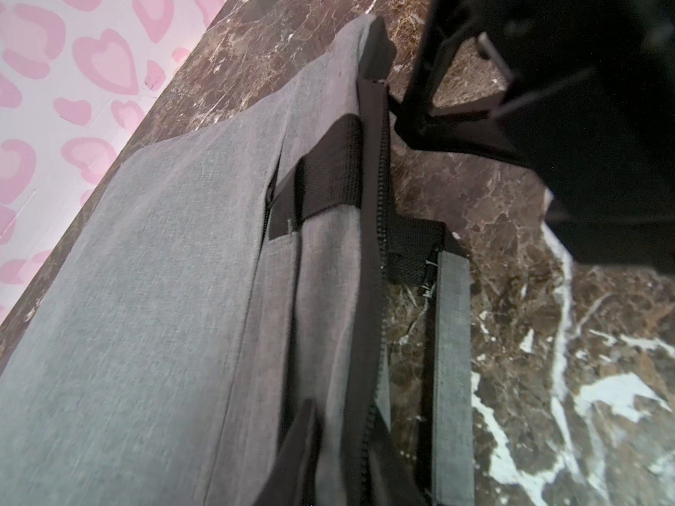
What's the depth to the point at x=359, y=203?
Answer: 4.3 inches
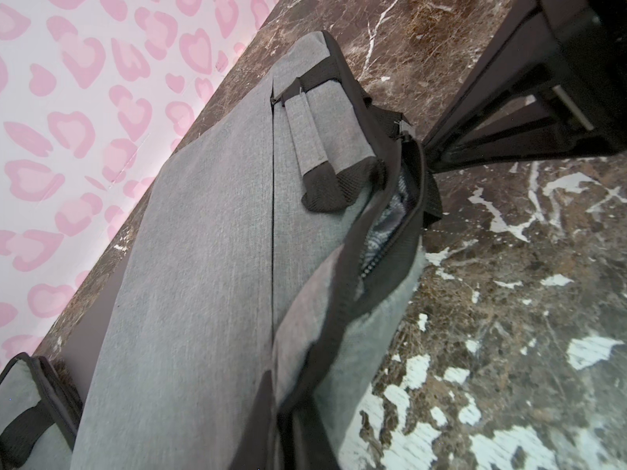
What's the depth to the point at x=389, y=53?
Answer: 13.8 inches
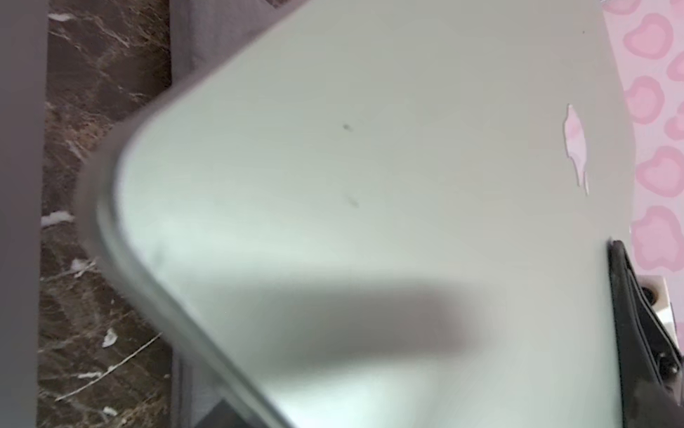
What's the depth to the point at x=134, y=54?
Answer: 13.8 inches
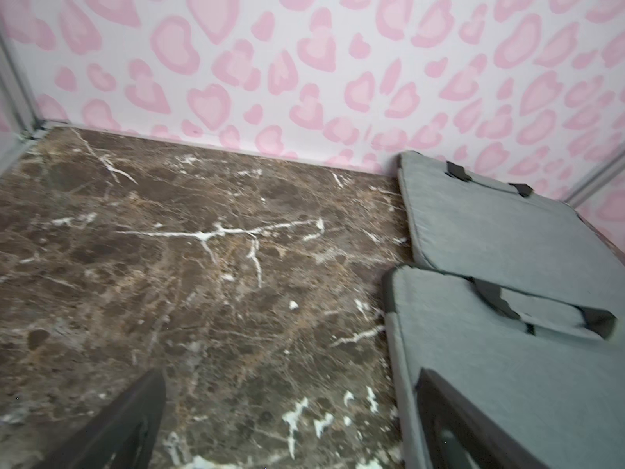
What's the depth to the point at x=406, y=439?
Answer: 9.5 inches
